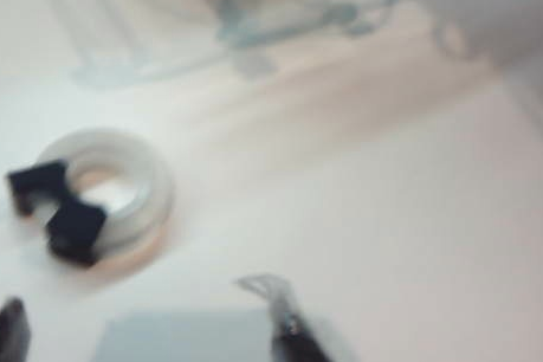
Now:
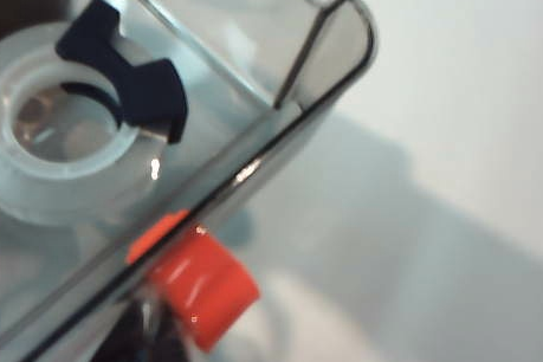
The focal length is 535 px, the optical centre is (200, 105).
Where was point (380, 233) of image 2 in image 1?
[442, 16]
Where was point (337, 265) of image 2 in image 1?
[404, 19]
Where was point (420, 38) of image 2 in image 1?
out of view
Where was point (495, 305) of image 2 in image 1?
[514, 69]
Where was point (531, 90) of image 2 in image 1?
out of view
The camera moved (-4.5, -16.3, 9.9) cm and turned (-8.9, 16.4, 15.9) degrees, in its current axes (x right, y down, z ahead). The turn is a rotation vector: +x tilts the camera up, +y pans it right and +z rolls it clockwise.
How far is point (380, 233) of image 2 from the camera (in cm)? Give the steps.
Match in image 1: (442, 16)
Lens distortion: small
Without the rotation = (442, 16) rotated by (8.9, -16.4, -15.9) degrees = (240, -103)
Disparity in y = -103 - 233 = -336 px
Pixels from centre = -103 - 105 = -208 px
Depth = (focal length · move down - pixels from centre · move ahead) / disparity = (535 · (-16.3) - (-208) · 9.9) / (-336) = (-8720.5 - (-2059.2)) / (-336) = -6661.3 / (-336) = 19.8 cm
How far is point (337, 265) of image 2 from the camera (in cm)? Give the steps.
Match in image 1: (404, 19)
Lens distortion: small
Without the rotation = (404, 19) rotated by (8.9, -16.4, -15.9) degrees = (207, -93)
Disparity in y = -93 - 265 = -358 px
Pixels from centre = -93 - 105 = -198 px
Depth = (focal length · move down - pixels from centre · move ahead) / disparity = (535 · (-16.3) - (-198) · 9.9) / (-358) = (-8720.5 - (-1960.2)) / (-358) = -6760.3 / (-358) = 18.9 cm
